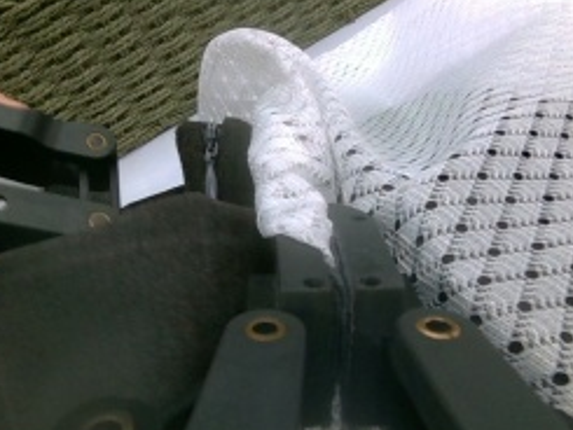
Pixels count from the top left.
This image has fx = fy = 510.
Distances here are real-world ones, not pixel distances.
What's the as-the-crow-flies distance from the point at 146,361 to the point at 59,66?

23.9 cm.

the depth at the point at 359,333?

8.2 cm.

Which has the larger distance to the camera, the point at 59,66 or the point at 274,132?

The point at 59,66.

Depth ordering question: the point at 136,3 in front of the point at 57,377 relative to the camera? Write 1 for yes and 0 for no.

0

Distance, the point at 429,428 to the point at 274,132?

9.2 cm.

From where this photo was taken, how far away is the point at 146,361?

9.6 cm.

please estimate depth for the point at 429,428

6.1 cm.

Determine the distance from the point at 136,3 to the point at 57,377.

24.3 cm.

